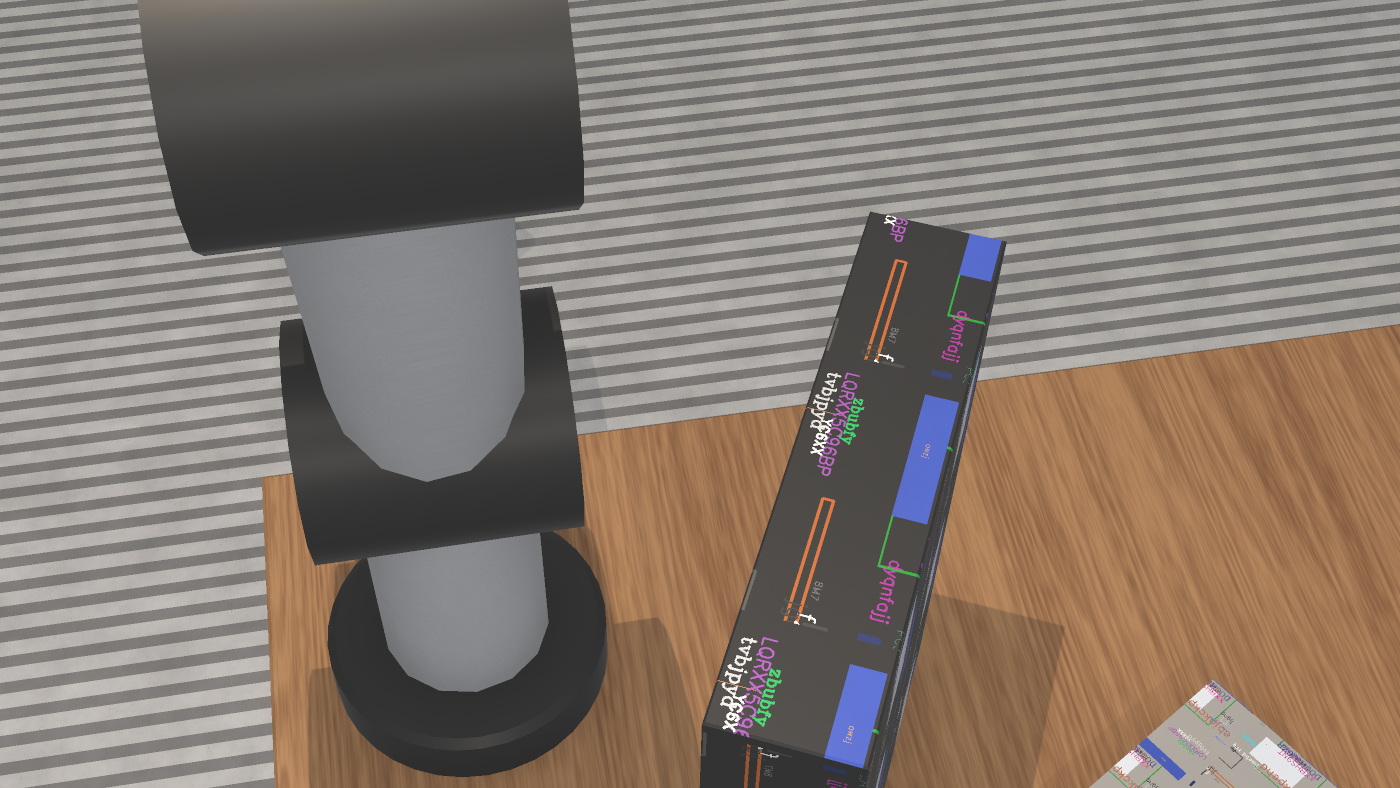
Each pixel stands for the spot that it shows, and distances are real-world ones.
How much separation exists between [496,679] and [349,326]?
30.0cm

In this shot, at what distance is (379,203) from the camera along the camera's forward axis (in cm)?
50.7

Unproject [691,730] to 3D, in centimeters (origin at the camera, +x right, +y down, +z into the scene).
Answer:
(-0.4, 16.2, 88.7)

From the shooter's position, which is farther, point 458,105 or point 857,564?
point 857,564

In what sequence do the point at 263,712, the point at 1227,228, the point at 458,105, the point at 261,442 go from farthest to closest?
the point at 1227,228
the point at 261,442
the point at 263,712
the point at 458,105

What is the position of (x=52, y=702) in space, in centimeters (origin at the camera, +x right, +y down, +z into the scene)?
(-59.7, 28.5, 170.4)

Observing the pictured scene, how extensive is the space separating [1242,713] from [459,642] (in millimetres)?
369

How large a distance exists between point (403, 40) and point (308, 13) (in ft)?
0.082

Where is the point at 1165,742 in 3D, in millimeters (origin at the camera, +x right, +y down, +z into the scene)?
(217, 163, 862)

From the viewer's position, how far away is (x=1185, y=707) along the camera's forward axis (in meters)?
0.873

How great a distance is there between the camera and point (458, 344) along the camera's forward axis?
62.1 centimetres

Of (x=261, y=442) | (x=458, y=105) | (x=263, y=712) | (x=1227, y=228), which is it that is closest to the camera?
(x=458, y=105)

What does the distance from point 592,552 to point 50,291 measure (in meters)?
1.262

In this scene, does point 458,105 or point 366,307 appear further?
point 366,307

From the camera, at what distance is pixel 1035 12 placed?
7.611 feet

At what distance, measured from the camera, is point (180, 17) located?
0.474 m

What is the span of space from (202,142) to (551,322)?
261 millimetres

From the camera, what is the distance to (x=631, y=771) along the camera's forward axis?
2.865 ft

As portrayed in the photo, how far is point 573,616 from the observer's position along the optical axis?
885mm

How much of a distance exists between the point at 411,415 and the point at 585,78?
63.87 inches

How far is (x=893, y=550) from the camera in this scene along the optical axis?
0.598 m

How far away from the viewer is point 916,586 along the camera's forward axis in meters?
0.591

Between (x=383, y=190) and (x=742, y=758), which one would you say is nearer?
(x=383, y=190)
